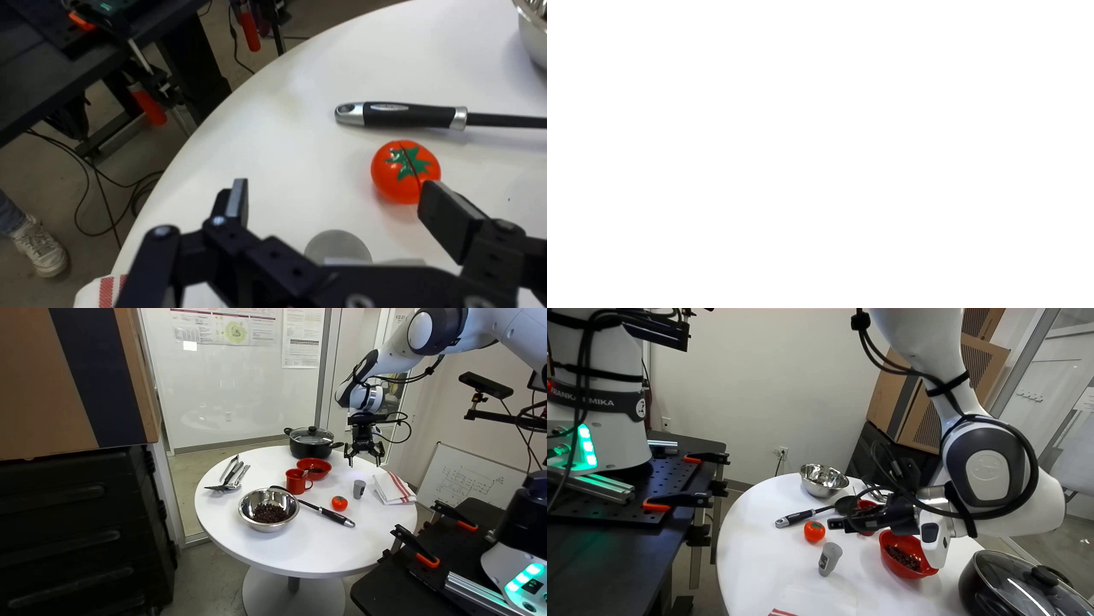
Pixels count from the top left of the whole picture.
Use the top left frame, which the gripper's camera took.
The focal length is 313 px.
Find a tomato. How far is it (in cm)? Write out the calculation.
Position in the image: (404, 174)
Edge pixels: (380, 195), (425, 147)
Apparent span = sqrt((425 - 380)**2 + (195 - 147)**2) = 66 px
Actual span ~ 5.7 cm
Distance = focal length * actual span / apparent span = 313 * 5.7 / 66 = 27.0 cm
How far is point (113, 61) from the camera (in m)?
0.33
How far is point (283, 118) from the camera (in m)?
0.38
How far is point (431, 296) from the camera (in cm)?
8.5
